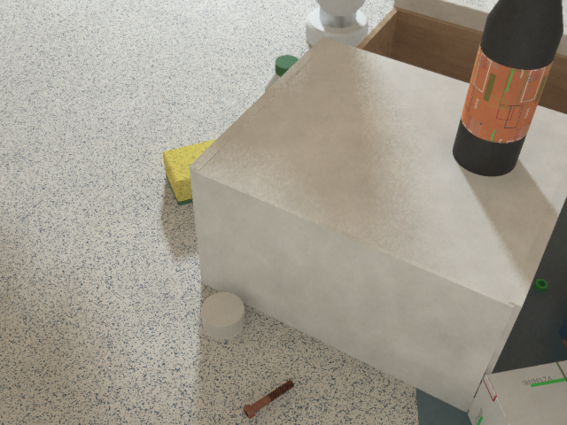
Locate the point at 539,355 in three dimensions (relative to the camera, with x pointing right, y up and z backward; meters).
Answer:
(0.258, -0.144, -0.672)

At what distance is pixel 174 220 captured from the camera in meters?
0.794

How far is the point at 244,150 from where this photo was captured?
63.0 centimetres

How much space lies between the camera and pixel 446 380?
0.611 meters

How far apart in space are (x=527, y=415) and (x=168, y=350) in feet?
1.112

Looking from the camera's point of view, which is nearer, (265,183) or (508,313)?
(508,313)

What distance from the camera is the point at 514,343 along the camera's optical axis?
682 mm

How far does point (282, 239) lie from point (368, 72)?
9.26 inches

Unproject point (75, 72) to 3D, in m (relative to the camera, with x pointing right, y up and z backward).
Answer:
(-0.313, 0.212, -1.005)

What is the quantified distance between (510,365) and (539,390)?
3.90 inches

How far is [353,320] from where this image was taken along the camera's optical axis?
0.627 meters

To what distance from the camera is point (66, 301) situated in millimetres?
708

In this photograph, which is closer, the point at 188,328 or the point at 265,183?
the point at 265,183

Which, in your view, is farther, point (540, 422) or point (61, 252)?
point (61, 252)

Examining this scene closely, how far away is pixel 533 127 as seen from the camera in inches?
26.14

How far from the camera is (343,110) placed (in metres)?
0.678

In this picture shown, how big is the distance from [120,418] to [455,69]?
621 mm
